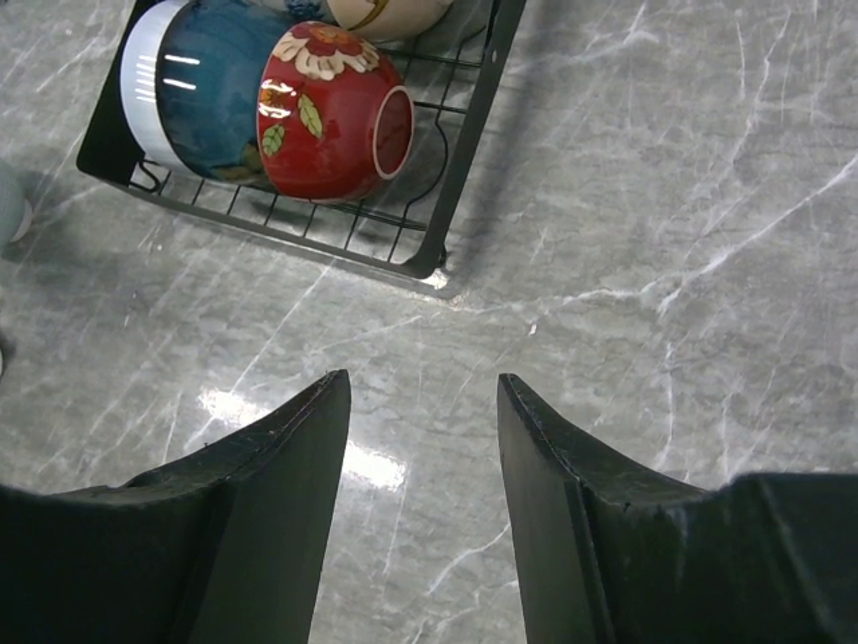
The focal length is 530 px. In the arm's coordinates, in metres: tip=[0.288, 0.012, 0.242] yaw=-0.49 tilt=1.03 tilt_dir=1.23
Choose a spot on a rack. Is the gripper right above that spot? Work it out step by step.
Rack: at (392, 234)
Going straight down, the gripper lands at: (514, 390)
Error right in the picture ~ -0.091 m
Error up in the picture ~ 0.119 m
Picture right, in the arm's axes = (cos(yaw), sin(yaw)) = (cos(-0.49), sin(-0.49)) = (0.882, -0.471)
Picture up, in the arm's axes = (-sin(yaw), cos(yaw)) = (0.471, 0.882)
Move = error right * picture right + error up * picture up = -0.091 * (0.882, -0.471) + 0.119 * (0.471, 0.882) = (-0.024, 0.148) m
Target = tip + move = (0.288, 0.012) + (-0.024, 0.148) = (0.264, 0.160) m
Distance to move = sqrt((-0.024)**2 + 0.148**2) = 0.150 m
Lined up (within 0.02 m)? 0.150 >= 0.02, so no
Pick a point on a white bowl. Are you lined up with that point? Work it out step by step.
White bowl: at (148, 34)
Going straight down, the gripper lands at: (514, 390)
Error right in the picture ~ -0.208 m
Error up in the picture ~ 0.220 m
Picture right, in the arm's axes = (cos(yaw), sin(yaw)) = (cos(-0.49), sin(-0.49)) = (0.882, -0.471)
Picture up, in the arm's axes = (-sin(yaw), cos(yaw)) = (0.471, 0.882)
Move = error right * picture right + error up * picture up = -0.208 * (0.882, -0.471) + 0.220 * (0.471, 0.882) = (-0.080, 0.292) m
Target = tip + move = (0.288, 0.012) + (-0.080, 0.292) = (0.208, 0.304) m
Distance to move = sqrt((-0.080)**2 + 0.292**2) = 0.303 m
Lined up (within 0.02 m)? 0.303 >= 0.02, so no
